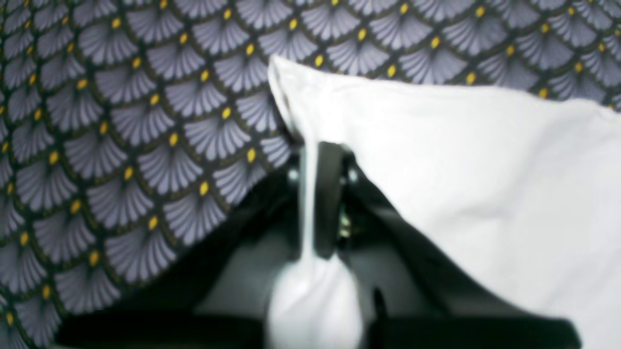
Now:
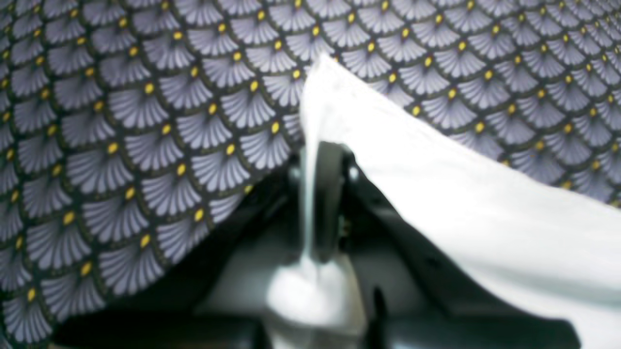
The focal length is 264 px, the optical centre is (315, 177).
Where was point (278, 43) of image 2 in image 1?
[250, 47]
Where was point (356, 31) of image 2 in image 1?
[342, 16]
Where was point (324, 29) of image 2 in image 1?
[304, 21]
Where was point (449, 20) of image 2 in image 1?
out of view
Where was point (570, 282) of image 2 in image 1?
out of view
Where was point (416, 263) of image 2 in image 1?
on the gripper
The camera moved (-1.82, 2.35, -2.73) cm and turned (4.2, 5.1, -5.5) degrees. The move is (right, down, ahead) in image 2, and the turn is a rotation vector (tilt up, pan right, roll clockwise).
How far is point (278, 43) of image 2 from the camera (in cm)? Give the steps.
Same point in image 1: (250, 47)
Lens distortion: small
With the camera's turn undone = (250, 47) rotated by (-4.2, -5.1, 5.5) degrees = (239, 61)
Shift in x = 239 - 278 = -39 px
Pixels from centre = 239 - 315 = -76 px
Depth = (focal length * move right - pixels from centre * move ahead) / shift = (264 * (-1.82) - (-76) * (-2.73)) / (-39) = (-480.48 - 207.48) / (-39) = -687.96 / (-39) = 17.6 cm
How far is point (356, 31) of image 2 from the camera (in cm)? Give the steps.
Same point in image 1: (342, 16)
Lens distortion: small
With the camera's turn undone = (342, 16) rotated by (-4.2, -5.1, 5.5) degrees = (331, 45)
Shift in x = 331 - 356 = -25 px
Pixels from centre = 331 - 315 = 16 px
Depth = (focal length * move right - pixels from centre * move ahead) / shift = (264 * (-1.82) - 16 * (-2.73)) / (-25) = (-480.48 - (-43.68)) / (-25) = -436.8 / (-25) = 17.5 cm
